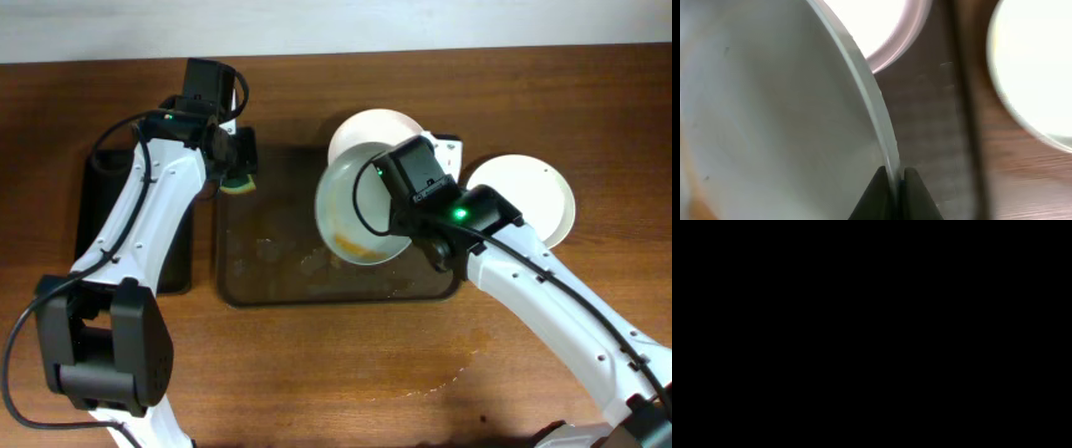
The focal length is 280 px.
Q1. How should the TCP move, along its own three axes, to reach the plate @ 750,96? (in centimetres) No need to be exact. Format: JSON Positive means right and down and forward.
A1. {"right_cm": -7, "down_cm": -1, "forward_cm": 4}

